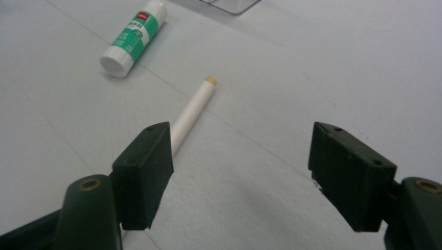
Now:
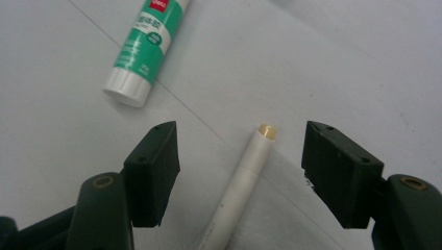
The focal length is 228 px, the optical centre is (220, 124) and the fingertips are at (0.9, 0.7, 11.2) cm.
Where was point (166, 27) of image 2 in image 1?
[145, 28]
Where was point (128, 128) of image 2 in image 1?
[114, 90]
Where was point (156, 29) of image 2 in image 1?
[139, 28]
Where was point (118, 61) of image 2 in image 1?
[112, 43]
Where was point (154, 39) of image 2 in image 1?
[137, 33]
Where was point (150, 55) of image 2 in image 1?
[133, 41]
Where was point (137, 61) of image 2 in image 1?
[125, 43]
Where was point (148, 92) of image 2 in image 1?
[131, 67]
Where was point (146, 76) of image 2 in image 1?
[130, 53]
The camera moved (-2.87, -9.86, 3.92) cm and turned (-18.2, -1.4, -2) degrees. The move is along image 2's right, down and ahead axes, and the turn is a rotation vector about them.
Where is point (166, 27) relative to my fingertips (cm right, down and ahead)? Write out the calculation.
Match in image 1: (145, 28)
Lens distortion: small
Without the rotation = (145, 28) rotated by (18.2, 1.4, 2) degrees = (141, -76)
Shift in y = -76 - 27 = -103 px
Pixels from centre = -76 - 124 = -200 px
Depth = (focal length · move down - pixels from centre · move ahead) / shift = (228 · (-9.86) - (-200) · 3.92) / (-103) = (-2248.08 - (-784)) / (-103) = -1464.08 / (-103) = 14.2 cm
Right of the camera = (x - centre x) · depth / focal length = (166 - 220) · 14.2 / 228 = -3.4 cm
Down from the camera = (y - centre y) · depth / focal length = (27 - 124) · 14.2 / 228 = -6.0 cm
From the fingertips = (right, down, depth) - fingertips = (-3.4, -6.0, 14.2) - (0.9, 0.7, 11.2) = (-4.3, -6.7, 3.0) cm
Would the fingertips close on that exact spot? no
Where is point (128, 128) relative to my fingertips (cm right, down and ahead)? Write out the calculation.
Match in image 1: (114, 90)
Lens distortion: small
Without the rotation = (114, 90) rotated by (18.2, 1.4, 2) degrees = (112, 6)
Shift in y = 6 - 128 = -122 px
Pixels from centre = 6 - 124 = -118 px
Depth = (focal length · move down - pixels from centre · move ahead) / shift = (228 · (-9.86) - (-118) · 3.92) / (-122) = (-2248.08 - (-462.56)) / (-122) = -1785.52 / (-122) = 14.6 cm
Right of the camera = (x - centre x) · depth / focal length = (128 - 220) · 14.6 / 228 = -5.9 cm
Down from the camera = (y - centre y) · depth / focal length = (128 - 124) · 14.6 / 228 = 0.3 cm
From the fingertips = (right, down, depth) - fingertips = (-5.9, 0.3, 14.6) - (0.9, 0.7, 11.2) = (-6.8, -0.4, 3.4) cm
Would the fingertips close on that exact spot? no
